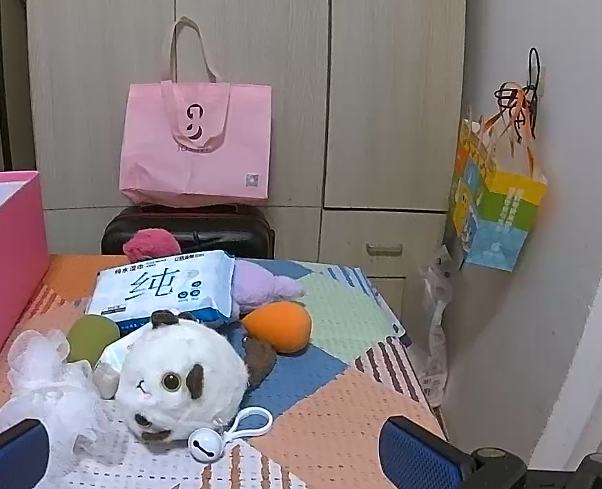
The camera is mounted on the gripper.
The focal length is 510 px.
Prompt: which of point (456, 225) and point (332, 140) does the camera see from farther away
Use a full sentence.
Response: Seen from the camera, of point (456, 225) and point (332, 140) the further one is point (332, 140).

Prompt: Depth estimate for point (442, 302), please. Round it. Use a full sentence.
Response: Point (442, 302) appears at a camera distance of 50 inches.

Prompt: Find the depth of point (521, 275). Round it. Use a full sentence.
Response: Point (521, 275) is at a depth of 37 inches.

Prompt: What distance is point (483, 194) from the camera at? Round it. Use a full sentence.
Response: Judging by eye, point (483, 194) is 35 inches from the camera.

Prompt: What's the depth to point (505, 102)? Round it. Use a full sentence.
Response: The range from the camera to point (505, 102) is 37 inches.

